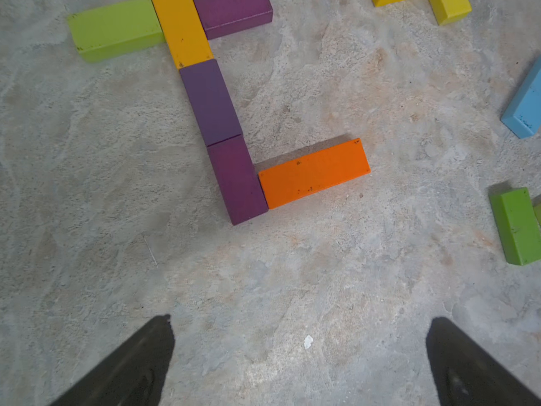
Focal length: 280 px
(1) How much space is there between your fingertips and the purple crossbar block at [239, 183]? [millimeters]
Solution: approx. 126 millimeters
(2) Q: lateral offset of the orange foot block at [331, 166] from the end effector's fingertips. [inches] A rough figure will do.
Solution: right by 1 inch
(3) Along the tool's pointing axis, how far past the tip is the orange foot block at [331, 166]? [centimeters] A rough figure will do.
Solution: approx. 13 centimeters
